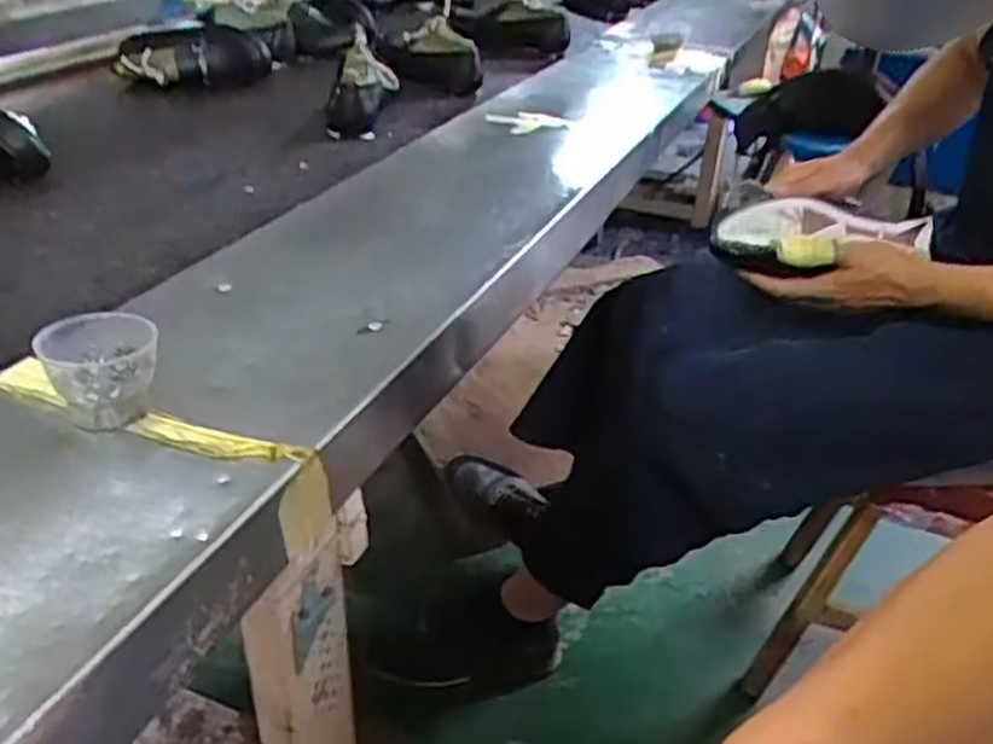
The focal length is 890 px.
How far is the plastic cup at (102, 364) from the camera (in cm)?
51.2
